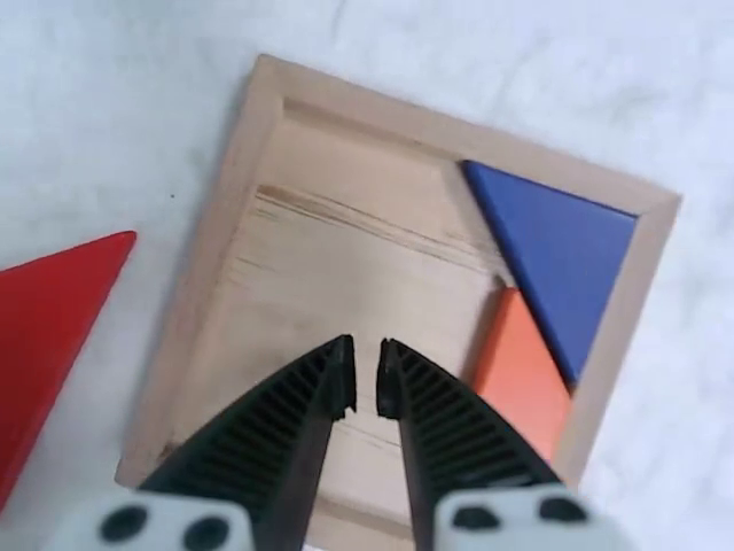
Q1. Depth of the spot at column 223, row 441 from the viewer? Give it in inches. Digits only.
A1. 3.6

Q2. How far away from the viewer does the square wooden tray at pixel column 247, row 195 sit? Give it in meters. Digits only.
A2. 0.138

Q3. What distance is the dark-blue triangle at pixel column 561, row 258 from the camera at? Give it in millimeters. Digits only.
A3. 139

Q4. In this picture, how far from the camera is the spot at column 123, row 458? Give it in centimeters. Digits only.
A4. 14.0

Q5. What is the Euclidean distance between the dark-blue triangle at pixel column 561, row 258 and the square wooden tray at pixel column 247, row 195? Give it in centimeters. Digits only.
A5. 8.6

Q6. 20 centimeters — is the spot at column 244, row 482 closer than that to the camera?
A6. Yes

